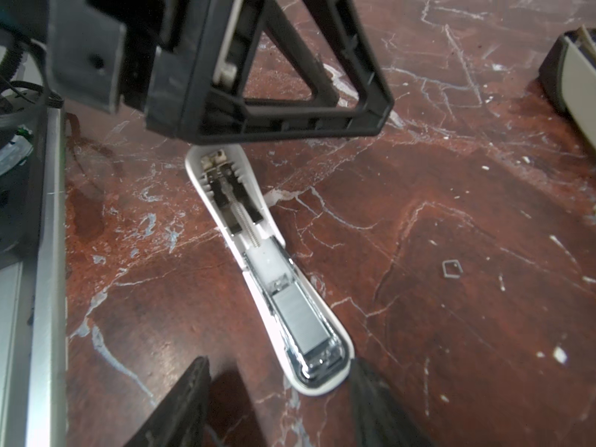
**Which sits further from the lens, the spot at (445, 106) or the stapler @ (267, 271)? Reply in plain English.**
The spot at (445, 106), by depth.

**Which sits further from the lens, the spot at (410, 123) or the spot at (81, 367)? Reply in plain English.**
The spot at (410, 123), by depth.

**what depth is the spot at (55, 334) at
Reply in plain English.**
Maybe 10.8 centimetres.

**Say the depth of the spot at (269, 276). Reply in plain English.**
The spot at (269, 276) sits about 11.8 centimetres away.

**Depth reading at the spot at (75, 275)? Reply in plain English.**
Depth: 12.5 centimetres.

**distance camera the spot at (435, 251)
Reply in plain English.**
Roughly 13.1 centimetres from the viewpoint.

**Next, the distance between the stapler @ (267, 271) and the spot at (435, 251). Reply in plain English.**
Roughly 8.4 centimetres.

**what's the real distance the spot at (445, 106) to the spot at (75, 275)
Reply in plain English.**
26.4 centimetres or so.

